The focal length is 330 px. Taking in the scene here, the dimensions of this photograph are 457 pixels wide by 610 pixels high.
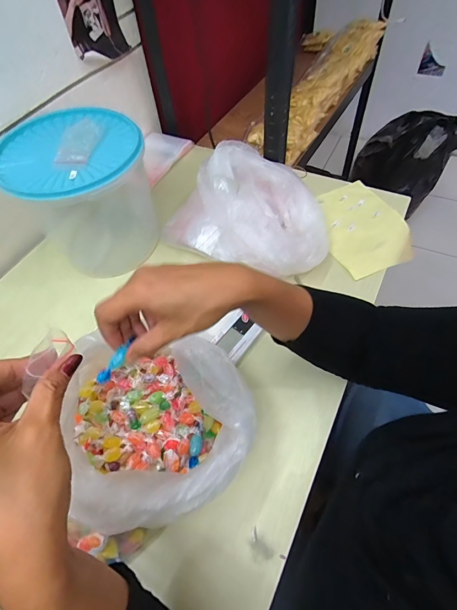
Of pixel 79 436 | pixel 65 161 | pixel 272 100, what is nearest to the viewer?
pixel 79 436

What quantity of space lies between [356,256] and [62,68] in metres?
0.583

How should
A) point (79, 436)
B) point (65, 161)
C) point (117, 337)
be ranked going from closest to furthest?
point (117, 337) < point (79, 436) < point (65, 161)

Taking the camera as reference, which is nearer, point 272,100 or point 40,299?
point 40,299

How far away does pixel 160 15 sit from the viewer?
0.605 m

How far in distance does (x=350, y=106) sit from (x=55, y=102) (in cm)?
187.0

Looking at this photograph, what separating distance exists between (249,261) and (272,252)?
4.2 cm

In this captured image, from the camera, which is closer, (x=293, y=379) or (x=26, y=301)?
(x=293, y=379)

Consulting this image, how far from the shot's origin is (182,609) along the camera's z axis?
0.337 meters

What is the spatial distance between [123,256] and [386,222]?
480 mm

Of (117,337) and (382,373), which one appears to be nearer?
(117,337)

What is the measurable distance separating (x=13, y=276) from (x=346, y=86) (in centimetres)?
107.2

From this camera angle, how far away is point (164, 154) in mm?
721

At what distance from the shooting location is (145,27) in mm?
638

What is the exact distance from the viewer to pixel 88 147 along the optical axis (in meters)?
0.468

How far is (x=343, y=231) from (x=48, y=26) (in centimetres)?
57.7

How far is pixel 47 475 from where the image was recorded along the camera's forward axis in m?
0.183

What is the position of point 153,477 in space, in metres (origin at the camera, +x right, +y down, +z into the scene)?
(-0.072, 0.165, 0.317)

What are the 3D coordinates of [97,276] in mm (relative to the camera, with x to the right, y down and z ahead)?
(-233, -51, 592)

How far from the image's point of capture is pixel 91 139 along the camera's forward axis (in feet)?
1.565

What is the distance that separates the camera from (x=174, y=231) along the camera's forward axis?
0.594 m

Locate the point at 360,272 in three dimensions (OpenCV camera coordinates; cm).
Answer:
(21.7, -5.3, 54.7)

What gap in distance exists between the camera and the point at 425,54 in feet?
5.006
